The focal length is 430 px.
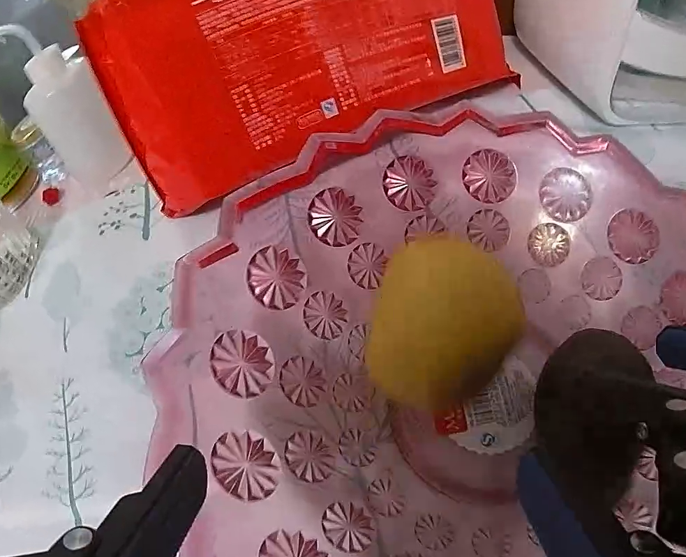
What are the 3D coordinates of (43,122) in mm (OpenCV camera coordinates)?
(-232, -131, 260)

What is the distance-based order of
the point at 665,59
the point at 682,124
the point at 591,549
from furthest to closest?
1. the point at 682,124
2. the point at 665,59
3. the point at 591,549

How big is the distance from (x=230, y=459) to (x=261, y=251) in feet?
0.299

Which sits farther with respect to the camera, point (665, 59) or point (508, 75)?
point (508, 75)

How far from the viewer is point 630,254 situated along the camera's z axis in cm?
18.9

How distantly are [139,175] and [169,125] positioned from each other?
116 millimetres

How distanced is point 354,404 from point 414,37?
233 millimetres

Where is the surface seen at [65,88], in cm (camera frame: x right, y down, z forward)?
(-20.7, -15.1, 25.2)

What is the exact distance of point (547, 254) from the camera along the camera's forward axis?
8.39 inches

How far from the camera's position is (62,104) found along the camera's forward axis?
25.8 cm

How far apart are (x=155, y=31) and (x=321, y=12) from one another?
0.095m

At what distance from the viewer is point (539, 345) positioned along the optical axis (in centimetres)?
20.4

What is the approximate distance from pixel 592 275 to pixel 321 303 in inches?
5.63

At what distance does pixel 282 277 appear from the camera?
196mm

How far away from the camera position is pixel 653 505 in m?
0.130

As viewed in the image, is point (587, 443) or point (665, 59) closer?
point (587, 443)

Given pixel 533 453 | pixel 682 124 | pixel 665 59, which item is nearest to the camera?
pixel 533 453

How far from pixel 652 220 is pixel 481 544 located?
0.182m

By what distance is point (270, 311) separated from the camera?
189 millimetres

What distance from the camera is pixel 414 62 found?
263mm

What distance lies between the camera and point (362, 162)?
21.1cm

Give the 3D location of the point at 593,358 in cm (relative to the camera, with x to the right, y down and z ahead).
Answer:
(9.9, 2.9, 14.7)

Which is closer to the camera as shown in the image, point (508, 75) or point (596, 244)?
point (596, 244)
